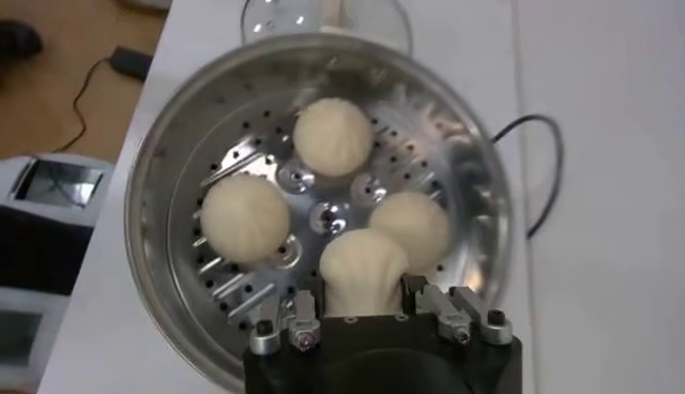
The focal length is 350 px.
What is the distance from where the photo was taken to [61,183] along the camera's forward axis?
3.066 feet

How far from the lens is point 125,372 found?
0.405m

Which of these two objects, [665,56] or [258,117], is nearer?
[258,117]

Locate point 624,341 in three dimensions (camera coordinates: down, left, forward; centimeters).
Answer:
(20.5, -41.7, 52.0)

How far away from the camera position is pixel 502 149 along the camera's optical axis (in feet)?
1.886

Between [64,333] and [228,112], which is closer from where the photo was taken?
[228,112]

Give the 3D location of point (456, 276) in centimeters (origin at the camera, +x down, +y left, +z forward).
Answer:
(6.7, -10.2, 32.2)

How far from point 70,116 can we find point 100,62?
0.226 metres

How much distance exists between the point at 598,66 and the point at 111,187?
83.7 centimetres

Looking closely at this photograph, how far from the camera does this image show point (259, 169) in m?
0.342

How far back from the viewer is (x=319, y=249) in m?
0.327

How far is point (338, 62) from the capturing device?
32.8cm

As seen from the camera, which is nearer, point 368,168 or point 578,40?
point 368,168

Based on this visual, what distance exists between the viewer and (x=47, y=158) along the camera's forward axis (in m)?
0.919

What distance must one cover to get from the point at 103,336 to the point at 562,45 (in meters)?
0.857

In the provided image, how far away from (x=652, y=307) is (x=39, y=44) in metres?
1.763

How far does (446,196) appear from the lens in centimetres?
34.5
